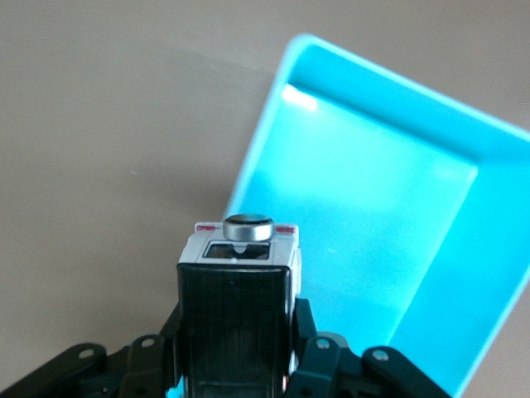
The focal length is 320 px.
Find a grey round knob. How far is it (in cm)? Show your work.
Location: (240, 227)
Edge pixels: (223, 227), (272, 227)
Apparent size = 272 − 223 = 49 px
Actual size ≈ 2.2 cm
Depth = focal length × actual size ÷ apparent size = 320 × 2.2 ÷ 49 = 14.4 cm
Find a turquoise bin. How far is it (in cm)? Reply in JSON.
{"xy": [402, 182], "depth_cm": 33.2}
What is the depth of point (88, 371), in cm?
10.1
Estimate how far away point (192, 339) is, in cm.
12.6
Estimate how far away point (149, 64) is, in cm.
30.2
